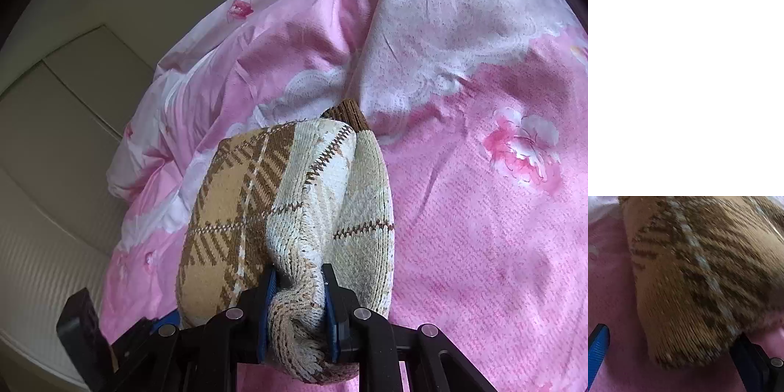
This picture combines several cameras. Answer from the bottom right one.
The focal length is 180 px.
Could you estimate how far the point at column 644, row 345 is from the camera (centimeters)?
12.3
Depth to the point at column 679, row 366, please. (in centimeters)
9.1
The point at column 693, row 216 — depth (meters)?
0.108
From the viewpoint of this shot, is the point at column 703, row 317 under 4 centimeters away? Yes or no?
no
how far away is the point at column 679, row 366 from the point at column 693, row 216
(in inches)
3.5
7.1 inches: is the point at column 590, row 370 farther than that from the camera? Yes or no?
no
